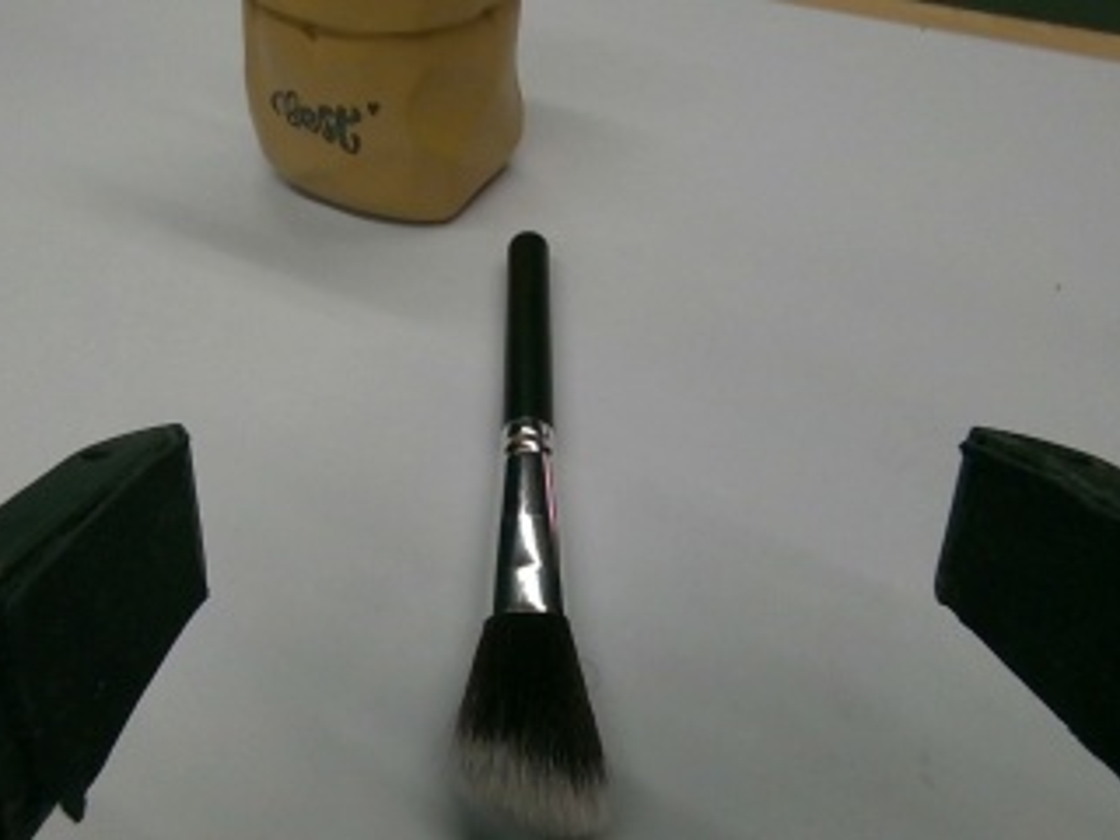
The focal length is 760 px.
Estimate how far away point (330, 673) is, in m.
0.140
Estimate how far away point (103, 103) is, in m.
0.288
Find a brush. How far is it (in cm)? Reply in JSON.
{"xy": [523, 509], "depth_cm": 15.2}
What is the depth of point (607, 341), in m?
0.199
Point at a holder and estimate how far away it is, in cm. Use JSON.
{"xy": [383, 117], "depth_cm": 20.5}
